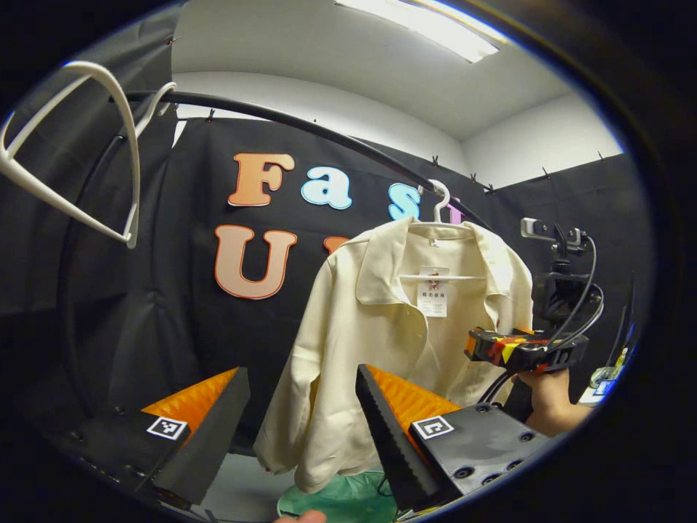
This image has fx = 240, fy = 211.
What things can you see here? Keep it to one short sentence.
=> I can see a cream garment, white hangers, a black rail, colourful letters, a ceiling light, gripper jaws and a hand holding a device.
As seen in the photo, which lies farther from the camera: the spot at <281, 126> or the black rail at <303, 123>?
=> spot at <281, 126>
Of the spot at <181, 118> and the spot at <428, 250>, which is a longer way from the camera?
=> spot at <181, 118>
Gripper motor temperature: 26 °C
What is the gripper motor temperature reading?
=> The gripper motor temperature is 26 °C.
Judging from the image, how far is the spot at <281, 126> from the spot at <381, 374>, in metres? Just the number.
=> 1.22
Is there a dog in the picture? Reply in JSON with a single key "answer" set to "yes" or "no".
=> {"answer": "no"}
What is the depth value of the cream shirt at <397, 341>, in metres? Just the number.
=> 0.33
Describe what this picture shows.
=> A cream shirt or jacket hangs from a black rail in front of a black backdrop with colourful letters, with two gripper jaws in the foreground and a person's hand holding another device on the right.
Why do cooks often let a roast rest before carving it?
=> Resting helps the meat keep more of its juices when it is cut.
